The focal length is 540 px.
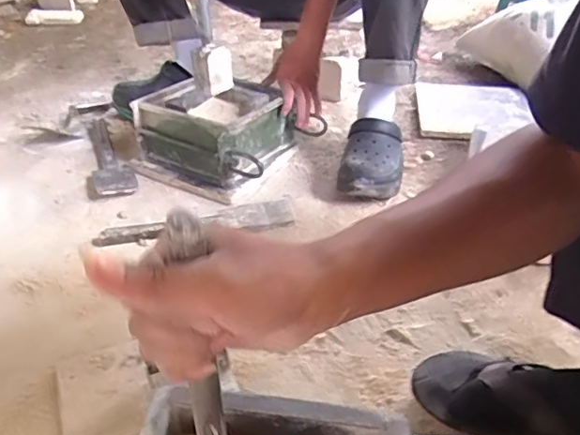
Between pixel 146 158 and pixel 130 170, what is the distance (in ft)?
0.129

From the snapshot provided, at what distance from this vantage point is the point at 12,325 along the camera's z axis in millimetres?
727

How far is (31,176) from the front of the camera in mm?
1009

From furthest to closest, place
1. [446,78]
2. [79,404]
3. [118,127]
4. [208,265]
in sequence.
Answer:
[446,78] > [118,127] > [79,404] > [208,265]

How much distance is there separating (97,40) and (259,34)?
0.522 meters

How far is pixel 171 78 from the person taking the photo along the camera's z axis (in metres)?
1.248

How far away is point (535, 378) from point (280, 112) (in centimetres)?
66.6

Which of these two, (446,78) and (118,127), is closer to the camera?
(118,127)

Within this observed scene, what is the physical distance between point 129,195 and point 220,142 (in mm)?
198

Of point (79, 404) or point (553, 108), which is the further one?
point (79, 404)

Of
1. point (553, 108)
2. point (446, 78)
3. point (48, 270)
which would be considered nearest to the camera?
point (553, 108)

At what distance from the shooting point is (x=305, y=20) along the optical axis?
1.028m

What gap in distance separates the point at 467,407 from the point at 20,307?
0.609 meters

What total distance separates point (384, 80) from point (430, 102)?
32.5 cm

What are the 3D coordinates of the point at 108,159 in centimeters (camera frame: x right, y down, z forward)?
(-35.1, -11.1, 102.4)

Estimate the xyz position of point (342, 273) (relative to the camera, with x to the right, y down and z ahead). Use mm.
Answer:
(27, 30, 287)

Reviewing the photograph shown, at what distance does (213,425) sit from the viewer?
1.089ft

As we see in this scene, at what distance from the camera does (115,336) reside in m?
0.704

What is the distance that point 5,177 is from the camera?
3.305ft

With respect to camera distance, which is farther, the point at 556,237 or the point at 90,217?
the point at 90,217

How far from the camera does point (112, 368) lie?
0.669 meters

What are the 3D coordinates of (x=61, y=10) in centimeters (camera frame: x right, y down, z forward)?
(-86.1, -77.5, 200.9)

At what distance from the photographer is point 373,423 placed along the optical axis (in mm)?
479
